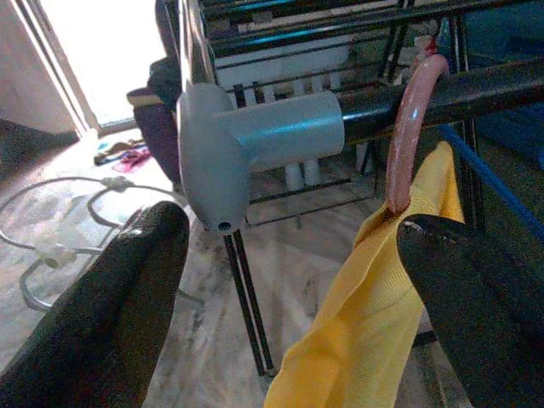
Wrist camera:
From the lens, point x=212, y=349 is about 929 millimetres away.
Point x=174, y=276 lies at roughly 92 millimetres from the camera.
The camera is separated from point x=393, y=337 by 162 millimetres.
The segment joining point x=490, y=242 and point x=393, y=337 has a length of 103 millimetres.
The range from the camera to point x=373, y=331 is 161 millimetres.
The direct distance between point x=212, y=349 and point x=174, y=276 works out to 927 millimetres.
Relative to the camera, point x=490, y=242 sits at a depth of 75 millimetres.
